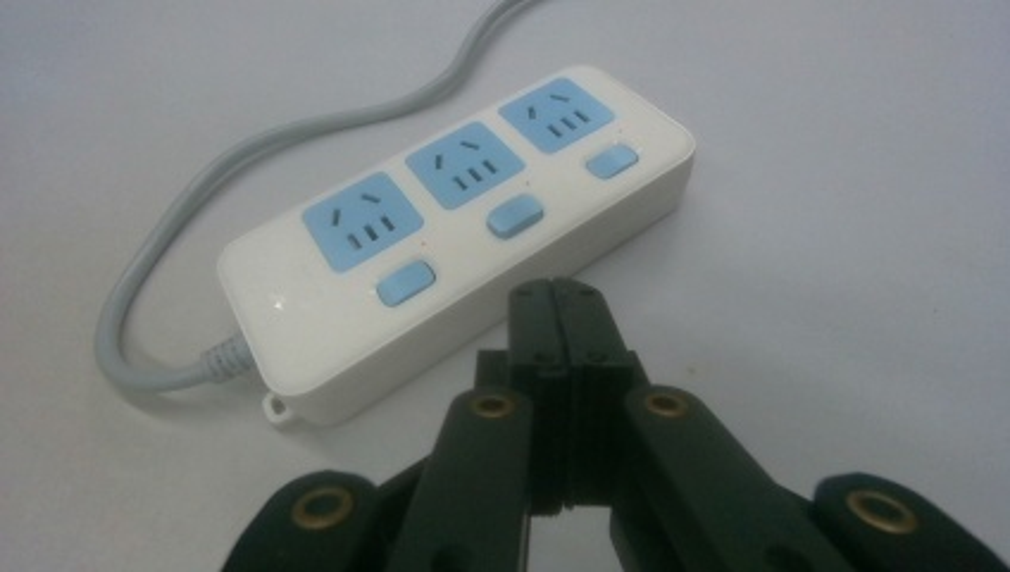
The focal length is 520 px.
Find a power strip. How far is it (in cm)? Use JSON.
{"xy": [460, 227], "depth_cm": 17.4}
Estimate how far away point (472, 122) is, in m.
0.20
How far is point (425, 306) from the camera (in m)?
0.16
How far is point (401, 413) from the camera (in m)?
0.17
